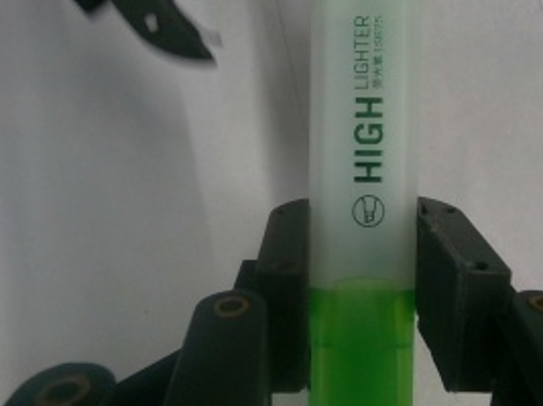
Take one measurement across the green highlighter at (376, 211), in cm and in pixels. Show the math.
Physical size ≈ 1.9 cm
Endpoints: (312, 210), (416, 212)
Apparent size = √((416 − 312)² + (212 − 210)²) = 104 px
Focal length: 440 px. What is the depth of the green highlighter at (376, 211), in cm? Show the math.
Depth = focal length × physical size ÷ apparent size = 440 × 1.9 ÷ 104 = 8.0 cm
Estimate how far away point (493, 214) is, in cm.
13.7
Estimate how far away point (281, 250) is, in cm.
7.7
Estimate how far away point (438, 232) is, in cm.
7.9
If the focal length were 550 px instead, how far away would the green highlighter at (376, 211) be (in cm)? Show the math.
Depth = focal length × physical size ÷ apparent size = 550 × 1.9 ÷ 104 = 10.0 cm
